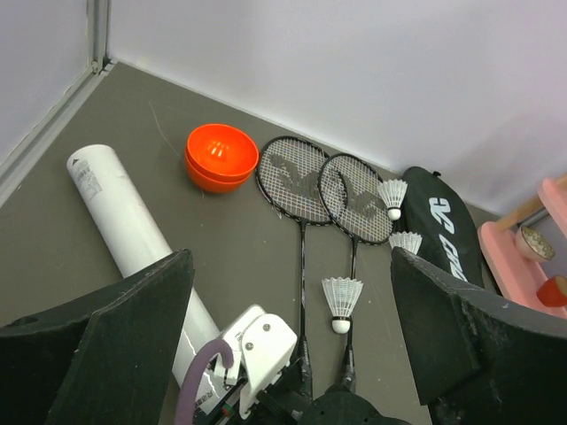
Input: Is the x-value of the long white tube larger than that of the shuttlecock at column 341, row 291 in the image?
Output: no
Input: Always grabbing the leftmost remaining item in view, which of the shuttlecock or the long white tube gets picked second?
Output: the shuttlecock
